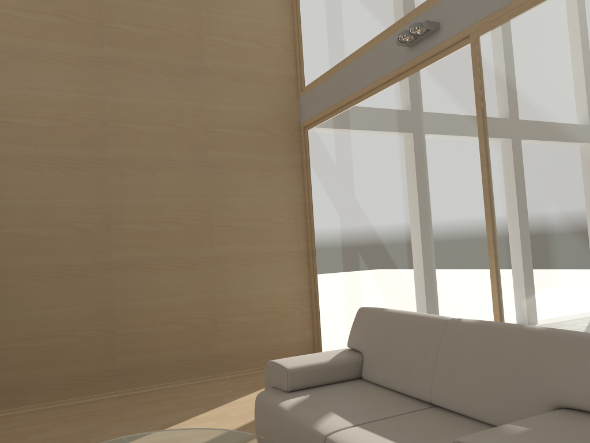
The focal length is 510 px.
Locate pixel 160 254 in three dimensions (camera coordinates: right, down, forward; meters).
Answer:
(-1.33, 0.32, 5.07)

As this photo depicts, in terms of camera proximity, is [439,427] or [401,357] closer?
[439,427]

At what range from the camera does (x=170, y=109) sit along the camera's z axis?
17.2ft

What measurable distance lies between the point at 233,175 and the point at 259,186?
312 millimetres

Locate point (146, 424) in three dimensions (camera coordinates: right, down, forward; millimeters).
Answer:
(-1132, 1545, 3899)

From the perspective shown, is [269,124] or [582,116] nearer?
[582,116]

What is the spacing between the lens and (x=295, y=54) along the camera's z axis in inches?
233

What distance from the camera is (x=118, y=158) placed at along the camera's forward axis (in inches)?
196

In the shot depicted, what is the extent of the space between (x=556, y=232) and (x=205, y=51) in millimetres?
3976

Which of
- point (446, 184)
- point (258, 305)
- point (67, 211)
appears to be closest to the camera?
point (446, 184)

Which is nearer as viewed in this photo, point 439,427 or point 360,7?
point 439,427

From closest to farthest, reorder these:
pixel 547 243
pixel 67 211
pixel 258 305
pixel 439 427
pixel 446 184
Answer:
pixel 439 427
pixel 547 243
pixel 446 184
pixel 67 211
pixel 258 305

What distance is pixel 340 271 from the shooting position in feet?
17.1

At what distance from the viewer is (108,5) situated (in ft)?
16.6

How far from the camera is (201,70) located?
5.41 meters

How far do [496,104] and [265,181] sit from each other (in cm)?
284

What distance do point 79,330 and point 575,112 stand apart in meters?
4.31

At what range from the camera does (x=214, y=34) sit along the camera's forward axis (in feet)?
18.1

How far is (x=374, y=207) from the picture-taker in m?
4.64

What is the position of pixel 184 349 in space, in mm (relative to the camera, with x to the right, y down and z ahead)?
(-1104, 1271, 5088)

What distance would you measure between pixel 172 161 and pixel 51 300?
1.74 metres

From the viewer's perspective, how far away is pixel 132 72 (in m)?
5.10

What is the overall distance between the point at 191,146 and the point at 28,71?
5.29 ft
